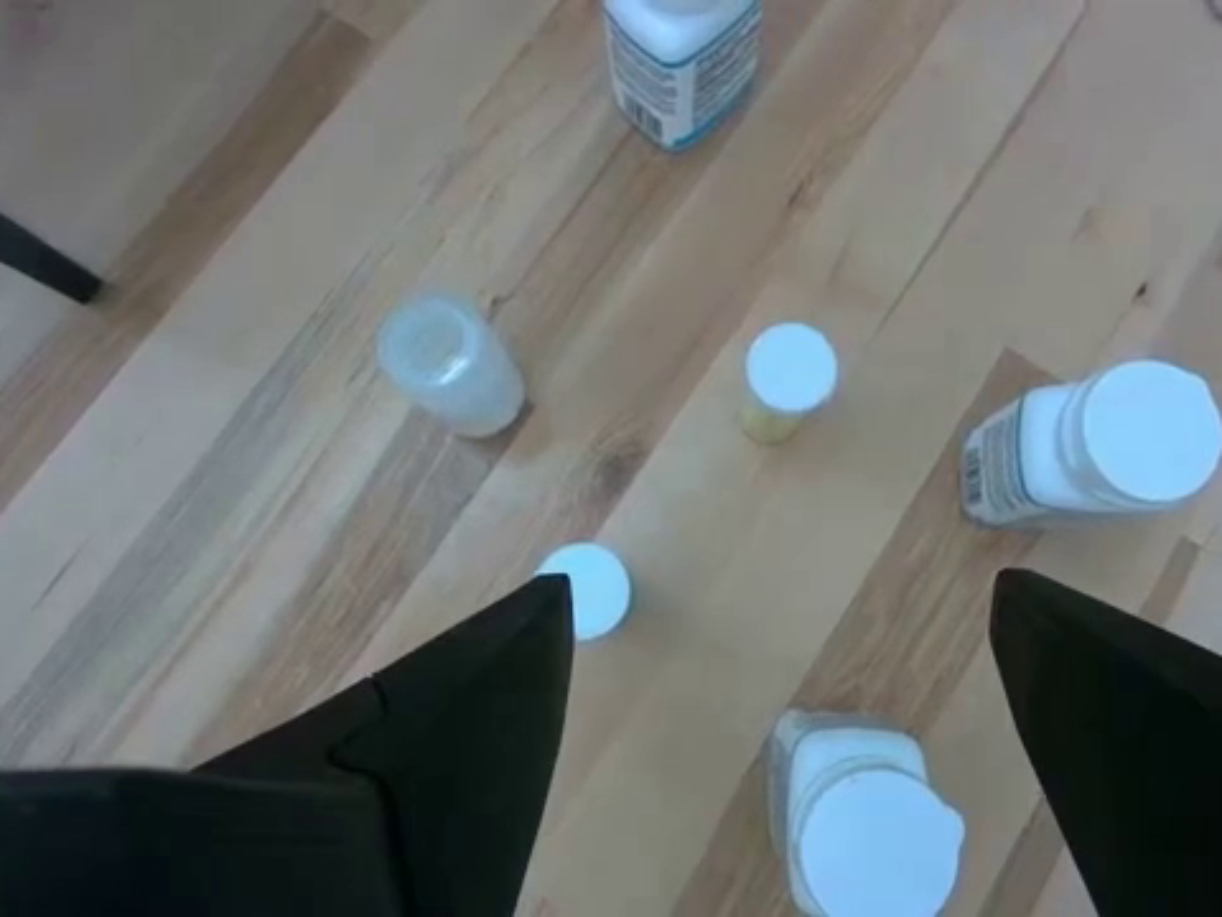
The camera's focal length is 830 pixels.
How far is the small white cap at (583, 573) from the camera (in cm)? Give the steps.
Physical span ≈ 2.6 cm
Endpoints: (566, 545), (615, 625)
Apparent span = sqrt((615 - 566)^2 + (625 - 545)^2) = 94 px
Distance from the camera = focal length * physical span / apparent span = 830 * 2.6 / 94 = 23.0 cm
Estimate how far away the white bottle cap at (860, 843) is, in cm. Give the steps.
Physical span ≈ 3.9 cm
Endpoints: (800, 843), (961, 843)
Apparent span = 961 - 800 = 161 px
Distance from the camera = focal length * physical span / apparent span = 830 * 3.9 / 161 = 20.1 cm
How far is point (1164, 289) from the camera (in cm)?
31.5
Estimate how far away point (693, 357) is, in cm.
30.3
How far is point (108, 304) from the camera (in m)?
0.296
